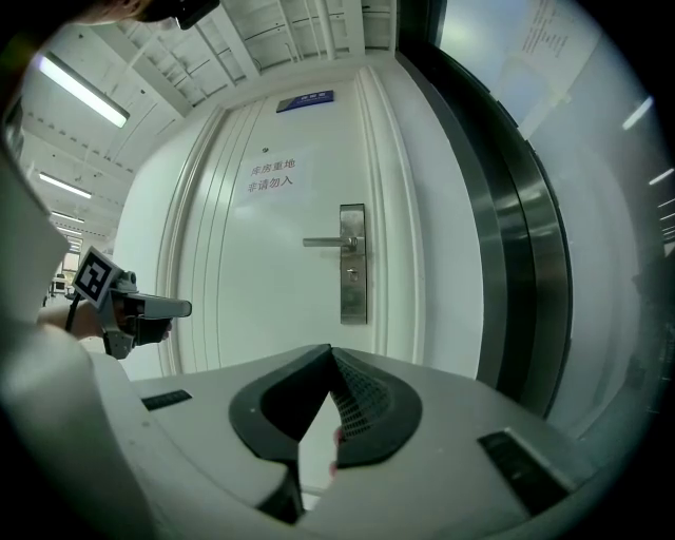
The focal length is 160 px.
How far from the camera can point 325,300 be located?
431 mm

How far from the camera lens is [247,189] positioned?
526mm

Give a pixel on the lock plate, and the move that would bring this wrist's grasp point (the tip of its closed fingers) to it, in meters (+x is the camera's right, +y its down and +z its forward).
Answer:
(352, 264), offset (0.051, -0.066, 0.321)

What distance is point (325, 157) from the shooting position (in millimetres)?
498

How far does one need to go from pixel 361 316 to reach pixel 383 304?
0.071 m

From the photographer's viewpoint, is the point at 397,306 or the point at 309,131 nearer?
the point at 397,306

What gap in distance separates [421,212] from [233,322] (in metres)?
0.661

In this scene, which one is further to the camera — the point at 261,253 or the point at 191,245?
the point at 191,245

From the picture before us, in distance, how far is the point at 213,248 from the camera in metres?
0.510

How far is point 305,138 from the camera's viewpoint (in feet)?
1.726

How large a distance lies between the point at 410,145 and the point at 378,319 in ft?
1.840

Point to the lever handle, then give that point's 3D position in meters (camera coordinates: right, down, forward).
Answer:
(327,242), at (-0.023, -0.066, 0.383)

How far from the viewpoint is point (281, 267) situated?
1.518 feet

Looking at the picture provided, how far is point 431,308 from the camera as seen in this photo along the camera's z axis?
1.160ft

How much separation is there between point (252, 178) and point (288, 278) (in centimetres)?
43.3

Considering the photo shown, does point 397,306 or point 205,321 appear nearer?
point 397,306

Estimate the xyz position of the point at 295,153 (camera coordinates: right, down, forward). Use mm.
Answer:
(-156, -441, 519)

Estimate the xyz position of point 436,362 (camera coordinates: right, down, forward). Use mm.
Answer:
(255, 240, 334)

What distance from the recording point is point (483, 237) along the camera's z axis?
34.1 centimetres
